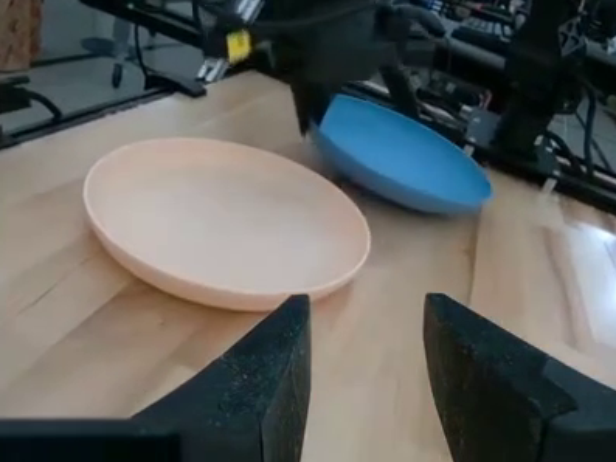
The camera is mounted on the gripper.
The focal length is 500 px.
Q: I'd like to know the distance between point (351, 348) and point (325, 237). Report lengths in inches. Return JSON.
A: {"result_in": 3.9}
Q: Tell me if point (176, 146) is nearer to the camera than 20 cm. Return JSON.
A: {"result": false}
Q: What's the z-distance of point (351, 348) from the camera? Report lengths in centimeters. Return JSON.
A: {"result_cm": 27.3}
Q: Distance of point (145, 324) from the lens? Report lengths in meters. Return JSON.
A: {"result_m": 0.247}
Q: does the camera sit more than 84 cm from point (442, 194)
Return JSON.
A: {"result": false}
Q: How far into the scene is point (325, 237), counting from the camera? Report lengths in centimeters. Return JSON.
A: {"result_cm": 35.1}
